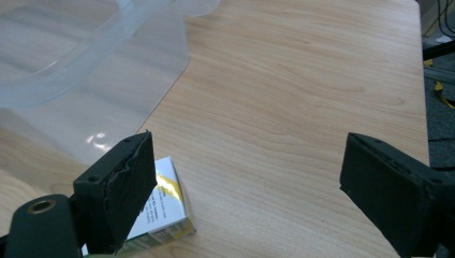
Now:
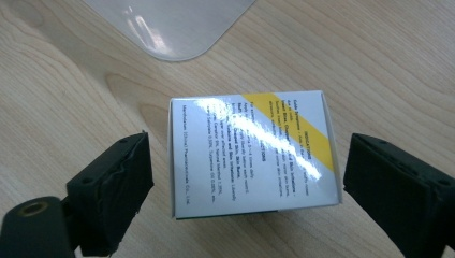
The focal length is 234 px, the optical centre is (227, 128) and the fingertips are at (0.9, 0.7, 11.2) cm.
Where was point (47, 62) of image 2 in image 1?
[8, 189]
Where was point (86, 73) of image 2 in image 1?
[37, 189]
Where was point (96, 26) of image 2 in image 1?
[45, 156]
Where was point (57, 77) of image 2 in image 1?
[15, 197]
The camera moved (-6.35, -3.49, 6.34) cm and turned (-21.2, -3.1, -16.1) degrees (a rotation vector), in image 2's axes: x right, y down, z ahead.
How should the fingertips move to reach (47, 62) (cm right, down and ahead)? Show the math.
Same point in image 1: (8, 189)
Lens distortion: small
With the camera's turn undone = (8, 189) rotated by (21.2, 3.1, 16.1) degrees = (30, 42)
Shift in y = 42 − 62 = -20 px
Pixels from centre = 42 − 128 = -86 px
Depth = (focal length × move down − pixels from centre × move ahead) ÷ shift = (234 × (-3.49) − (-86) × 6.34) ÷ (-20) = (-816.66 − (-545.24)) ÷ (-20) = -271.42 ÷ (-20) = 13.6 cm
Right of the camera = (x − centre x) × depth ÷ focal length = (47 − 227) × 13.6 ÷ 234 = -10.5 cm
Down from the camera = (y − centre y) × depth ÷ focal length = (62 − 128) × 13.6 ÷ 234 = -3.8 cm
From the fingertips = (right, down, depth) − fingertips = (-10.5, -3.8, 13.6) − (0.9, 0.7, 11.2) = (-11.4, -4.5, 2.4) cm
Would closing now pinch that exact spot? no
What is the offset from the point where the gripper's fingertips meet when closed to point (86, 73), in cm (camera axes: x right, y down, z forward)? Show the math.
Same point in image 1: (37, 189)
Lens distortion: small
With the camera's turn undone = (37, 189) rotated by (21.2, 3.1, 16.1) degrees = (57, 50)
Shift in x = 57 − 86 = -29 px
Pixels from centre = 57 − 227 = -170 px
Depth = (focal length × move right − pixels from centre × move ahead) ÷ shift = (234 × (-6.35) − (-170) × 6.34) ÷ (-29) = (-1485.9 − (-1077.8)) ÷ (-29) = -408.1 ÷ (-29) = 14.1 cm
Right of the camera = (x − centre x) × depth ÷ focal length = (86 − 227) × 14.1 ÷ 234 = -8.5 cm
Down from the camera = (y − centre y) × depth ÷ focal length = (73 − 128) × 14.1 ÷ 234 = -3.3 cm
From the fingertips = (right, down, depth) − fingertips = (-8.5, -3.3, 14.1) − (0.9, 0.7, 11.2) = (-9.4, -4.0, 2.9) cm
Would closing now pinch that exact spot? no
